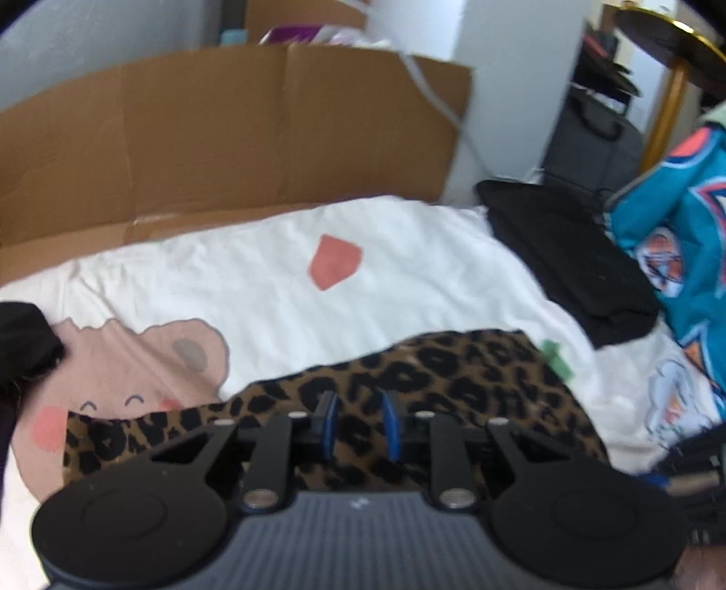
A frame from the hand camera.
In terms of depth, which comes first from the camera: the spot at pixel (169, 189) or the spot at pixel (523, 199)?
[A] the spot at pixel (523, 199)
[B] the spot at pixel (169, 189)
-> B
Let me know the depth of the spot at pixel (132, 301).
[A] 15.3 inches
[B] 10.0 inches
-> B
Which sits further from the lens, the spot at pixel (478, 443) or the spot at pixel (445, 235)?
[A] the spot at pixel (478, 443)
[B] the spot at pixel (445, 235)
-> B
Compute the depth of the spot at pixel (527, 359) in camera coordinates.
[A] 4.4 inches
[B] 2.1 inches
[C] 9.6 inches
-> C
